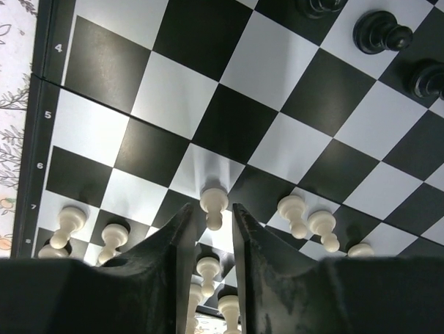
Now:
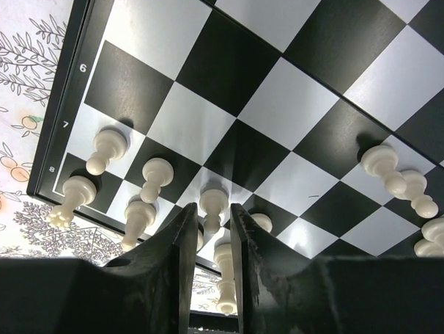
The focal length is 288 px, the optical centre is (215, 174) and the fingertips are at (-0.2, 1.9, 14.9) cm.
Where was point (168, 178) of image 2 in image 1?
[122, 240]
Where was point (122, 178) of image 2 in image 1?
[88, 241]
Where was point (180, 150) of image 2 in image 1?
[130, 215]
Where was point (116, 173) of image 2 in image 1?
[82, 238]
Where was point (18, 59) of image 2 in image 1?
out of view
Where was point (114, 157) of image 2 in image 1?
[75, 229]
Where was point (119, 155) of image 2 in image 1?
[80, 226]
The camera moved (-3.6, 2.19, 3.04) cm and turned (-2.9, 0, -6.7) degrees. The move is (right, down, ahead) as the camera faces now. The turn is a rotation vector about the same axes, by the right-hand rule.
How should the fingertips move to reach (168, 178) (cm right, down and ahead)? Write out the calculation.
In image 1: (122, 240)
Lens distortion: small
Corrected for the turn = (122, 240) rotated by (2.9, 0, 6.7) degrees = (117, 214)
Parallax in x = 117 - 168 = -51 px
Pixels from centre = 117 - 215 = -98 px
Depth = (focal length * move right - pixels from centre * move ahead) / parallax = (288 * (-3.6) - (-98) * 3.04) / (-51) = (-1036.8 - (-297.92)) / (-51) = -738.88 / (-51) = 14.5 cm
Right of the camera = (x - centre x) * depth / focal length = (168 - 215) * 14.5 / 288 = -2.4 cm
Down from the camera = (y - centre y) * depth / focal length = (178 - 174) * 14.5 / 288 = 0.2 cm
From the fingertips = (right, down, depth) - fingertips = (-2.4, 0.2, 14.5) - (-0.2, 1.9, 14.9) = (-2.2, -1.7, -0.4) cm
Between the fingers? maybe
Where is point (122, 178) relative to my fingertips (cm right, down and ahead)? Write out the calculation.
In image 1: (88, 241)
Lens distortion: small
Corrected for the turn = (88, 241) rotated by (2.9, 0, 6.7) degrees = (83, 211)
Parallax in x = 83 - 122 = -39 px
Pixels from centre = 83 - 215 = -132 px
Depth = (focal length * move right - pixels from centre * move ahead) / parallax = (288 * (-3.6) - (-132) * 3.04) / (-39) = (-1036.8 - (-401.28)) / (-39) = -635.52 / (-39) = 16.3 cm
Right of the camera = (x - centre x) * depth / focal length = (122 - 215) * 16.3 / 288 = -5.3 cm
Down from the camera = (y - centre y) * depth / focal length = (178 - 174) * 16.3 / 288 = 0.2 cm
From the fingertips = (right, down, depth) - fingertips = (-5.3, 0.2, 16.3) - (-0.2, 1.9, 14.9) = (-5.1, -1.7, 1.4) cm
Between the fingers? no
